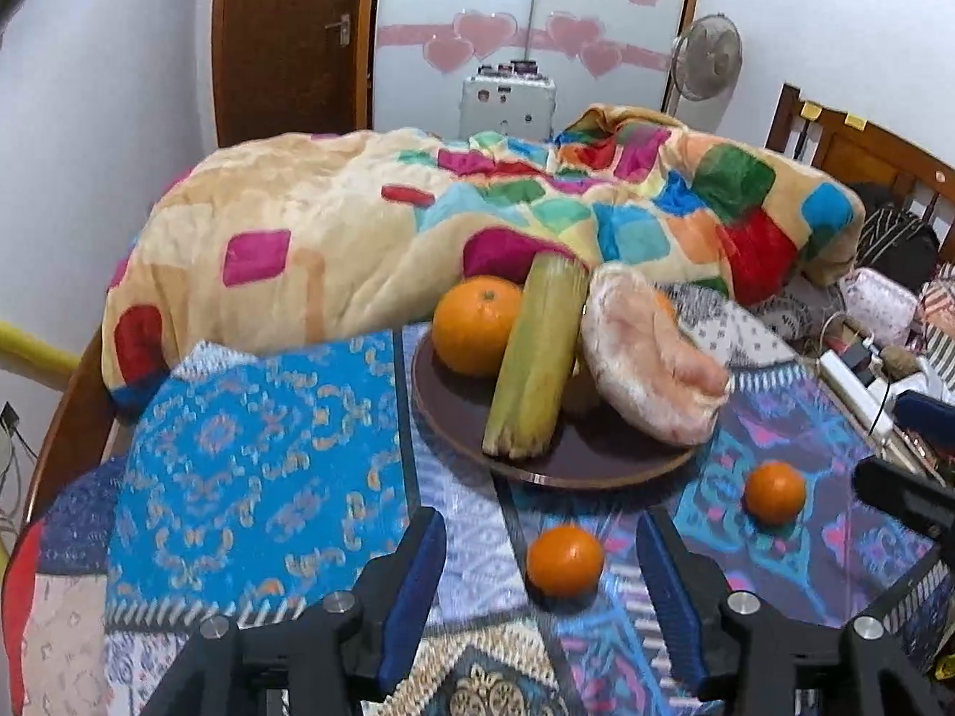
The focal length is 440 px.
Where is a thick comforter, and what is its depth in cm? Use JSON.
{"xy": [470, 227], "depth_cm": 46.4}
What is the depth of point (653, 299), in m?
0.263
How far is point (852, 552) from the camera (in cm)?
20.9
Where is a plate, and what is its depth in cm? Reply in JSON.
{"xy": [593, 456], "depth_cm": 24.0}
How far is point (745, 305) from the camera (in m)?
0.632
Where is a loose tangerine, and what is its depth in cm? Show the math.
Pixel: (566, 570)
Edge pixels: (526, 561), (603, 561)
Span in pixels = 603 - 526 = 77 px
Real span ≈ 3.3 cm
Depth = focal length * real span / span in pixels = 440 * 3.3 / 77 = 18.9 cm
